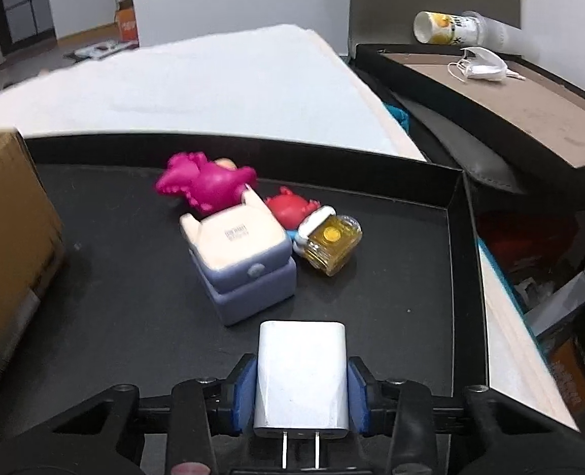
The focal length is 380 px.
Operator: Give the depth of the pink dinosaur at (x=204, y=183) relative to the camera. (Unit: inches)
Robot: Around 9.1 in.
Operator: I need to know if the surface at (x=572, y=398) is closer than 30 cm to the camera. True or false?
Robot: False.
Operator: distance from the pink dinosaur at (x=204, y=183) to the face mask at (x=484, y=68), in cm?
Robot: Around 53.0 cm.
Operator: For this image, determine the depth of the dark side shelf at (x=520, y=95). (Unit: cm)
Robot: Around 50.8 cm.
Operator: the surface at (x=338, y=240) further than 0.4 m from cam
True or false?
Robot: False.
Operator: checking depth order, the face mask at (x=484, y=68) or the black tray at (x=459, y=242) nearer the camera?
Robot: The black tray.
